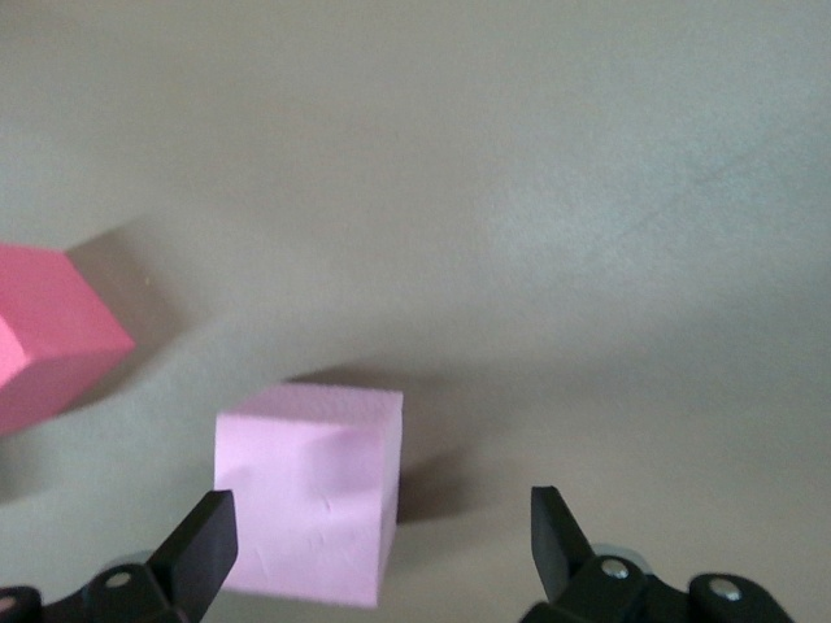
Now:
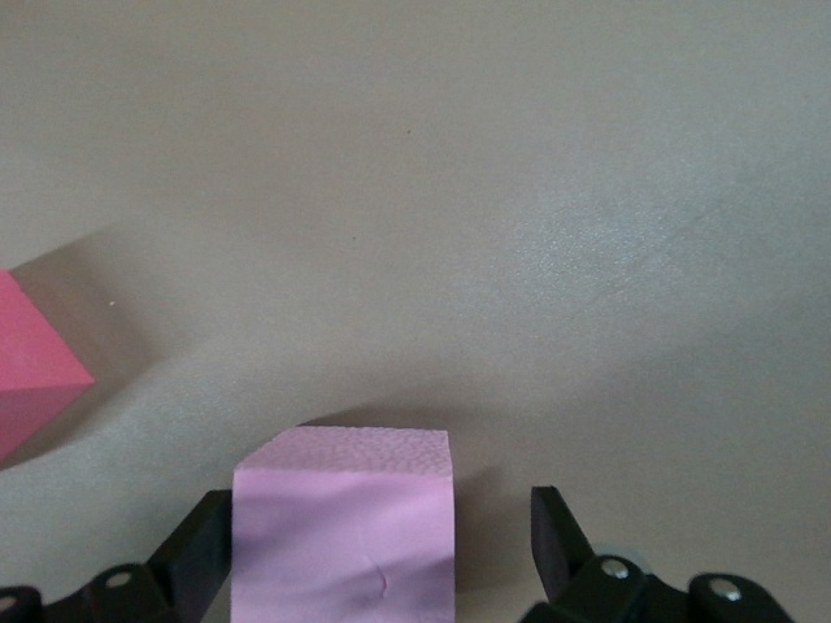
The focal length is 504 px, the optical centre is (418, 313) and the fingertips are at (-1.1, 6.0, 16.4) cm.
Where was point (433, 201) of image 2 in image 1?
[416, 197]
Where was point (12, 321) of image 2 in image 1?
[69, 295]
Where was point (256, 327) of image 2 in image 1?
[265, 303]
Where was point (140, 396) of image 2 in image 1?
[172, 358]
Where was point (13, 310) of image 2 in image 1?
[70, 286]
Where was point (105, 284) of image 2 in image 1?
[142, 265]
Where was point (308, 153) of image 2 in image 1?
[308, 153]
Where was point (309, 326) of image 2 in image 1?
[309, 302]
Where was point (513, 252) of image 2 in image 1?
[486, 242]
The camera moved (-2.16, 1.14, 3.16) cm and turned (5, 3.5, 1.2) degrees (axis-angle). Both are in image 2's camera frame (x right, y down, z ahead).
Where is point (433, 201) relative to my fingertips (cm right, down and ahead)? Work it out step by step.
Same point in image 1: (416, 197)
Lens distortion: small
Without the rotation = (416, 197) rotated by (-5, -3.5, -1.2) degrees = (383, 243)
Disparity in x = 383 − 433 = -50 px
Pixels from centre = 383 − 418 = -35 px
Depth = (focal length × move right − pixels from centre × move ahead) / disparity = (504 × (-2.16) − (-35) × 3.16) / (-50) = (-1088.64 − (-110.6)) / (-50) = -978.04 / (-50) = 19.6 cm
Right of the camera = (x − centre x) × depth / focal length = (433 − 418) × 19.6 / 504 = 0.6 cm
Down from the camera = (y − centre y) × depth / focal length = (201 − 313) × 19.6 / 504 = -4.4 cm
From the fingertips = (right, down, depth) − fingertips = (0.6, -4.4, 19.6) − (-1.1, 6.0, 16.4) = (1.7, -10.4, 3.2) cm
Between the fingers? no
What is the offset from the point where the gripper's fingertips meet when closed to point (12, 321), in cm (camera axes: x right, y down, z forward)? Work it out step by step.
Same point in image 1: (69, 295)
Lens distortion: small
Without the rotation = (69, 295) rotated by (-5, -3.5, -1.2) degrees = (21, 347)
Disparity in y = 347 − 321 = 26 px
Pixels from centre = 347 − 313 = 34 px
Depth = (focal length × move down − pixels from centre × move ahead) / disparity = (504 × 1.14 − 34 × 3.16) / 26 = (574.56 − 107.44) / 26 = 467.12 / 26 = 18.0 cm
Right of the camera ≈ -14.7 cm
Down from the camera ≈ 0.3 cm
From the fingertips = (right, down, depth) − fingertips = (-14.7, 0.3, 18.0) − (-1.1, 6.0, 16.4) = (-13.6, -5.7, 1.6) cm
Between the fingers? no
